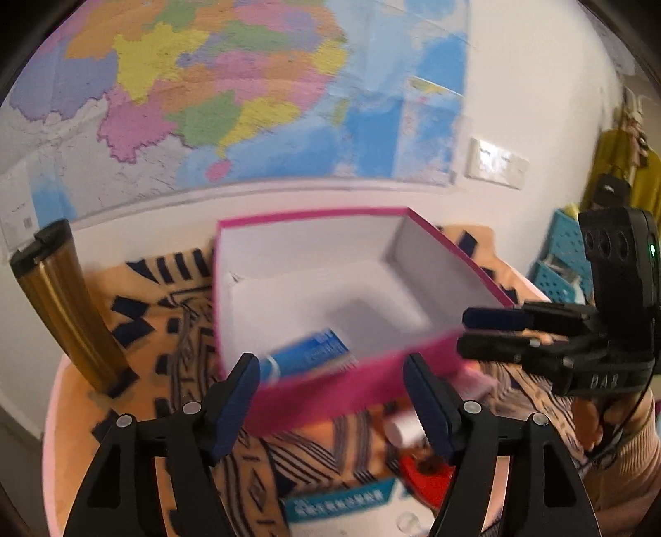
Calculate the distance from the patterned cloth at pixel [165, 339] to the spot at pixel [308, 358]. roughly 19.4 centimeters
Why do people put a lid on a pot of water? It keeps heat in so the water boils sooner.
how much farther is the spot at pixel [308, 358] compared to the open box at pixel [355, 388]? roughly 6.4 centimeters
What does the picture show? A gripper reaches toward an open box on a cloth-covered table, with a second hand-held gripper at the right and a map on the wall behind.
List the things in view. A wall map, a light switch panel, a gold-brown tumbler, an open pink box with a blue and white item inside, a patterned cloth, a red round object, a teal basket and black grippers.
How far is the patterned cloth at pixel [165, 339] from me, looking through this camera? roughly 27.6 centimeters
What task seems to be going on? Putting items into a box
